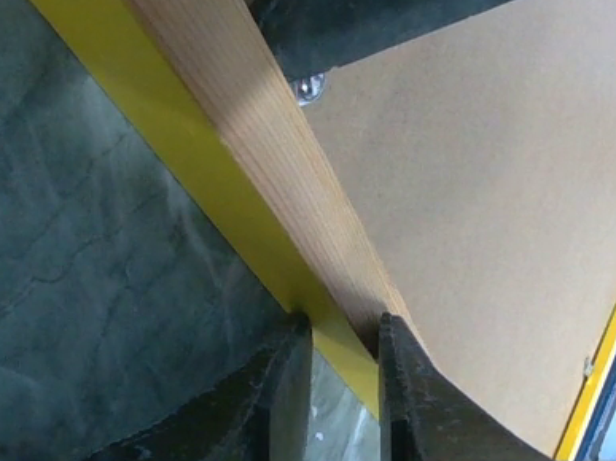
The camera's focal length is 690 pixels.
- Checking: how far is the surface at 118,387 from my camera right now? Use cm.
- The depth is 12 centimetres.
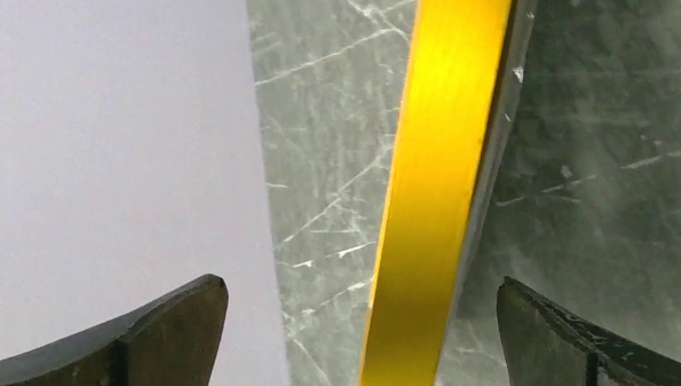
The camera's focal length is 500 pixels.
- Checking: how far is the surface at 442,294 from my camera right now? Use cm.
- The depth is 14 centimetres.
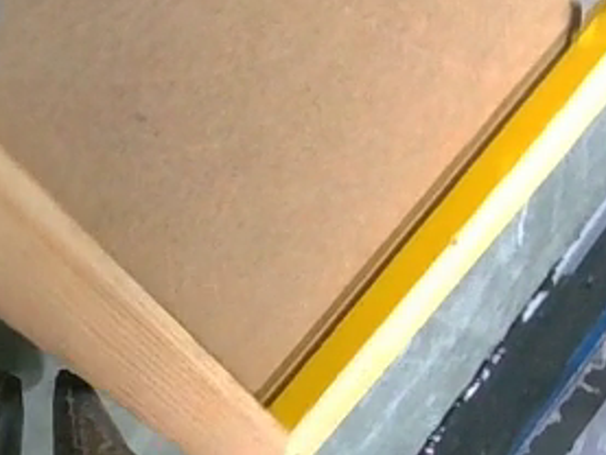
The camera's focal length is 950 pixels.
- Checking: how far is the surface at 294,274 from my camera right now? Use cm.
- The depth is 18 centimetres.
